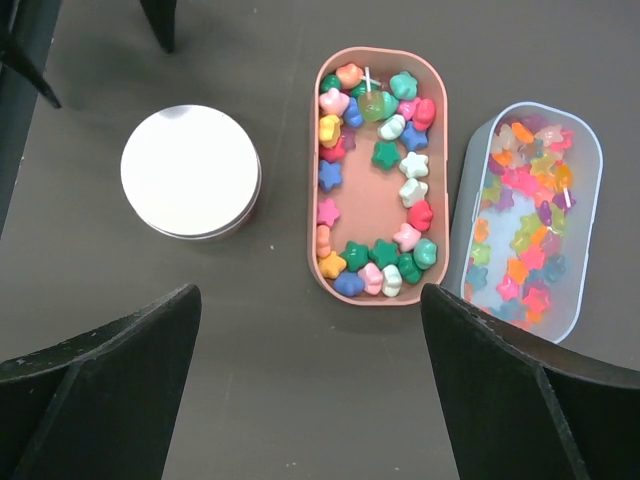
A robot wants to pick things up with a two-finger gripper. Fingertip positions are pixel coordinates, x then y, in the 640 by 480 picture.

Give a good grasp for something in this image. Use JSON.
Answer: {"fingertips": [[149, 230], [262, 160]]}

